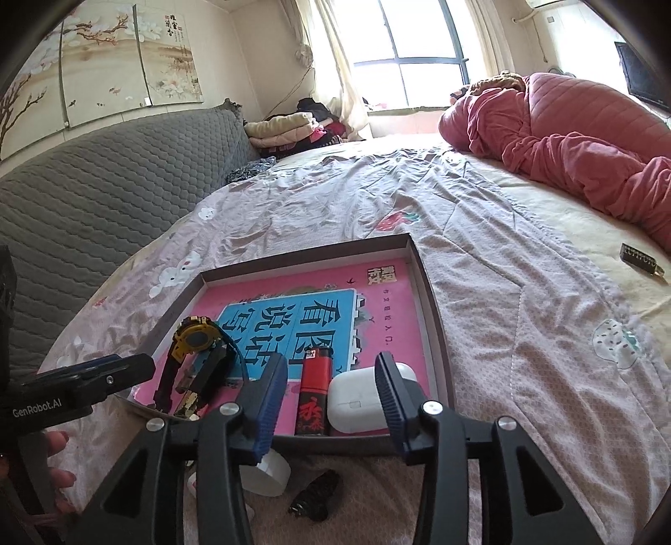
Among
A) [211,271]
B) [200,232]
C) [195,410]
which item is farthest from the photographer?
[200,232]

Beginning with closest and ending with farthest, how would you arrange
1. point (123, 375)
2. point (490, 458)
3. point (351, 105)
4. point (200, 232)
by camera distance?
point (490, 458), point (123, 375), point (200, 232), point (351, 105)

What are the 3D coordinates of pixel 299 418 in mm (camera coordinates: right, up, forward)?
(-22, -82, 155)

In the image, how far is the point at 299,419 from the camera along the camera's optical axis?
154 mm

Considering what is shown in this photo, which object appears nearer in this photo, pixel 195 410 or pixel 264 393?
pixel 264 393

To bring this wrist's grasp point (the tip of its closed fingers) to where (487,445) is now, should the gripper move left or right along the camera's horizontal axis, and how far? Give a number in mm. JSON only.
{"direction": "right", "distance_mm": 47}

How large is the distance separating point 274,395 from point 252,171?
4.869 feet

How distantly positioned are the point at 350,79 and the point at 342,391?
2764 mm

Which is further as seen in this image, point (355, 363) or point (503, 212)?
point (503, 212)

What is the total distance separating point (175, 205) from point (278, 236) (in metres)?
0.803

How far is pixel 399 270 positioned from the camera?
0.909 feet

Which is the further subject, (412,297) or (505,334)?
(412,297)

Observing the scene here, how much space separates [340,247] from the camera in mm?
306

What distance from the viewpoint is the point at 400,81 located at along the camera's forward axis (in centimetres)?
237.8

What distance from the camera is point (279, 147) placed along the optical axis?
5.446ft

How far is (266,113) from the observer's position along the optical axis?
223.3cm

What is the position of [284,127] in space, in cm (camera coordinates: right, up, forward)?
(-35.1, 120.5, 156.7)

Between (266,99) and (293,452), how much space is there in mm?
3064

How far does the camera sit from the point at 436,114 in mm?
2100

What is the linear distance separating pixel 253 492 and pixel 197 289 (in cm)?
29.1

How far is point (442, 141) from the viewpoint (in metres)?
0.970

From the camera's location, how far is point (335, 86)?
6.449ft

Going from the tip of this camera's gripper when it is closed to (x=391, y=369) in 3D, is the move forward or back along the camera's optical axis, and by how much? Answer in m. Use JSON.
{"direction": "back", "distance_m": 0.031}

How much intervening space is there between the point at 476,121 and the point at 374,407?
0.906 meters

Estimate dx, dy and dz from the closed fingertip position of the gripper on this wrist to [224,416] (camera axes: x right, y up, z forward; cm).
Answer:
(-3.5, -0.2, -6.0)

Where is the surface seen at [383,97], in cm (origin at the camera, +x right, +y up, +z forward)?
(64.3, 250.7, 255.3)

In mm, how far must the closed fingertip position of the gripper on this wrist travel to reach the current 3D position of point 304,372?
65
